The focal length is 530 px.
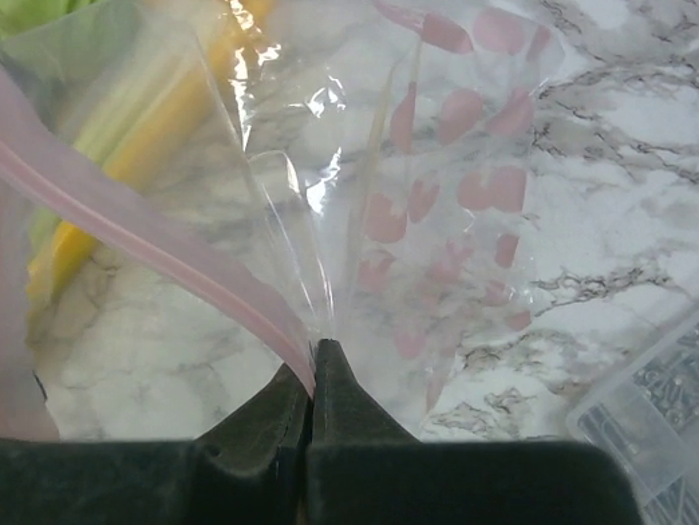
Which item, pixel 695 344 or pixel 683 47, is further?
pixel 683 47

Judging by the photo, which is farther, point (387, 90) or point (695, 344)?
point (387, 90)

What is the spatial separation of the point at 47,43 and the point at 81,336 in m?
0.20

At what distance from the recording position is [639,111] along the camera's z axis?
0.41 metres

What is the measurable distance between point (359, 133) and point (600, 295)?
0.21m

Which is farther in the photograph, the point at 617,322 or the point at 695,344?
the point at 617,322

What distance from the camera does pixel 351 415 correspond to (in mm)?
90

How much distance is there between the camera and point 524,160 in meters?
0.40

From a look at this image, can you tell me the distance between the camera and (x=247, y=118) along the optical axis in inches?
15.95

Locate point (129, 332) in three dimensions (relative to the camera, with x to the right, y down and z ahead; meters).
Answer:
(-0.161, 0.052, 0.379)

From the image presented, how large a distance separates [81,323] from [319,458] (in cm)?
40.0

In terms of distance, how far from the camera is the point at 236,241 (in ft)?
1.29

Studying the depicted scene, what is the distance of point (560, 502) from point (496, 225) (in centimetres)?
37.6

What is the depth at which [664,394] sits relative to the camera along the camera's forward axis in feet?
1.11

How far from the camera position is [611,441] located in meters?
0.33

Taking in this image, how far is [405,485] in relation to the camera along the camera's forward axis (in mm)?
31

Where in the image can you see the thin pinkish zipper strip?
[138, 232]

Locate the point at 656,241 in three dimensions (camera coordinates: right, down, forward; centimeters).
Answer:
(22.7, -1.5, 39.0)
